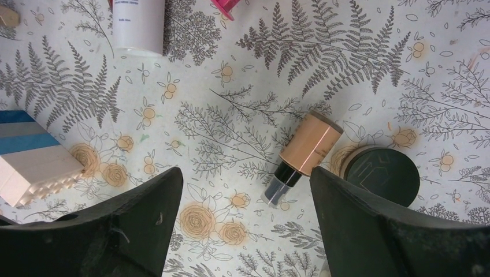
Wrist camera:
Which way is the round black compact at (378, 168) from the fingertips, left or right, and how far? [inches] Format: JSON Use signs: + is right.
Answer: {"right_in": 5}
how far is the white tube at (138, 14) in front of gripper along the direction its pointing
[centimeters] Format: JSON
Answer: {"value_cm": 14}
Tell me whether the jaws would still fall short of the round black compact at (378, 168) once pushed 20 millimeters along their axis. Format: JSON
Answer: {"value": true}
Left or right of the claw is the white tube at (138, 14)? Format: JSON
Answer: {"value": "left"}
